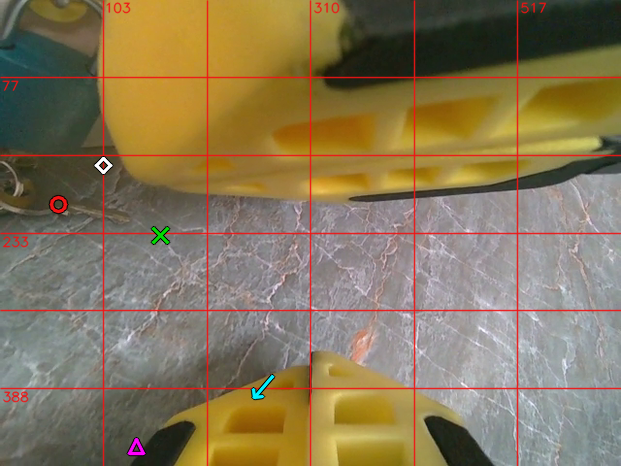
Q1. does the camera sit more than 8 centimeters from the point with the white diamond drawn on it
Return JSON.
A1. {"result": true}

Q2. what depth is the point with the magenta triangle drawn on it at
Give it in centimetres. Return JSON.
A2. {"result_cm": 8.2}

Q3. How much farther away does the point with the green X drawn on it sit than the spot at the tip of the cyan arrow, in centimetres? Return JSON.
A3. {"result_cm": 3.6}

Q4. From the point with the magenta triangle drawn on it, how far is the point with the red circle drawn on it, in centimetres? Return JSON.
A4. {"result_cm": 6.4}

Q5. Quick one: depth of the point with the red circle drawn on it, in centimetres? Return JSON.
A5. {"result_cm": 10.1}

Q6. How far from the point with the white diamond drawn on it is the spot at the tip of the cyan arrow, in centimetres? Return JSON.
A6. {"result_cm": 8.2}

